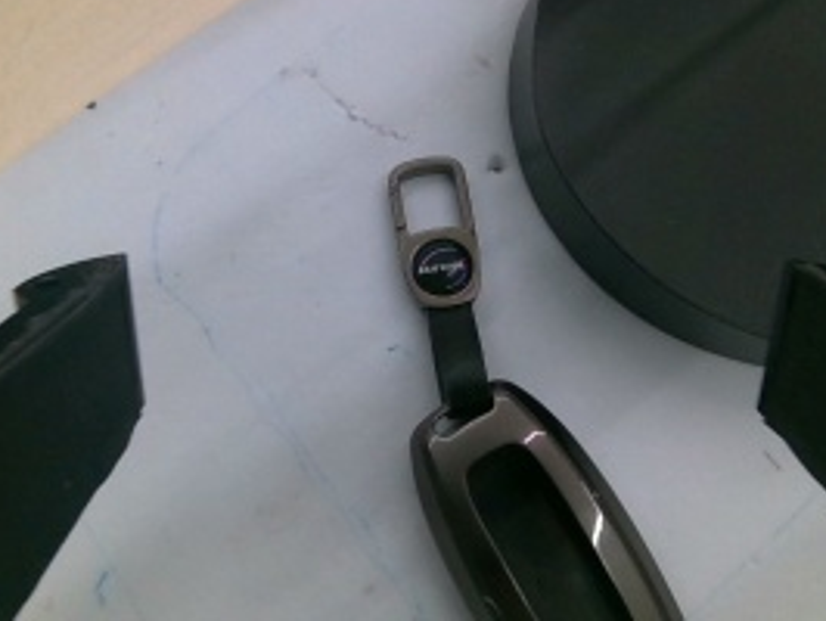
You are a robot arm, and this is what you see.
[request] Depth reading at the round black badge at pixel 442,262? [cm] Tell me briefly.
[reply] Roughly 17.6 cm.
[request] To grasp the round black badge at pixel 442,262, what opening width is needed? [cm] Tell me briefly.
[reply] Somewhere near 1.5 cm.
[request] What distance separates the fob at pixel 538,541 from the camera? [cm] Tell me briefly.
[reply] Around 14.7 cm.
